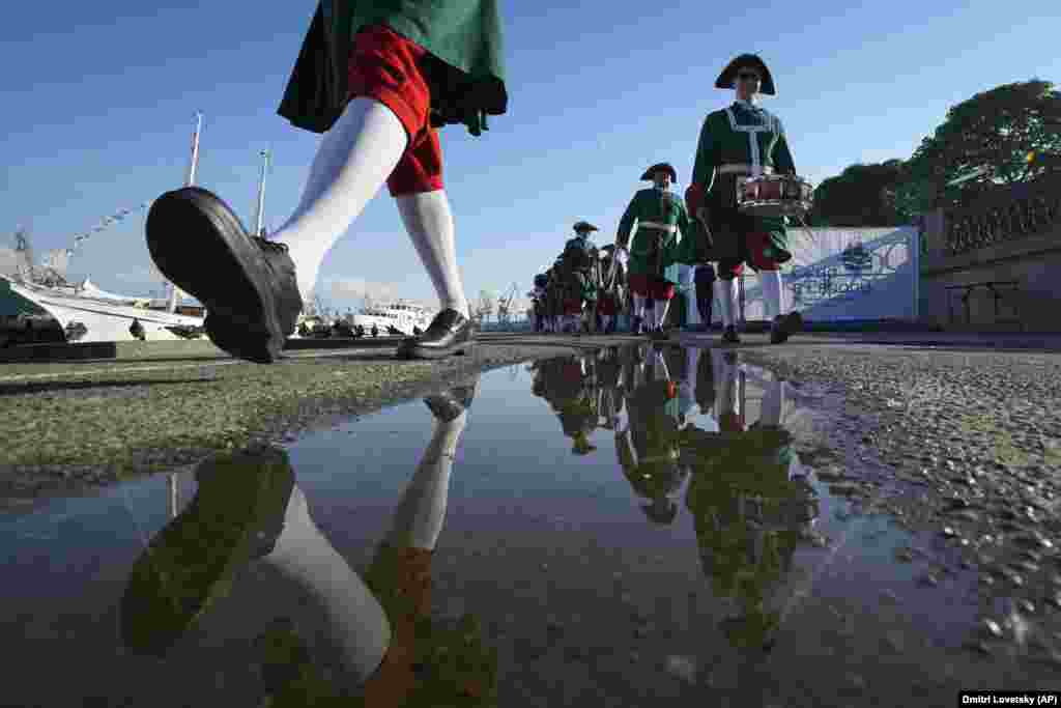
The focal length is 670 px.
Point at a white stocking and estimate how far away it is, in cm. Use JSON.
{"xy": [341, 182], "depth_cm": 115.9}
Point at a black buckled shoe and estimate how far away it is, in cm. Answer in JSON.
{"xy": [225, 272], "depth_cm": 94.5}
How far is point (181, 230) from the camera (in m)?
0.93
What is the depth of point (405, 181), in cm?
162.7
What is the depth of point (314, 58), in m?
1.53
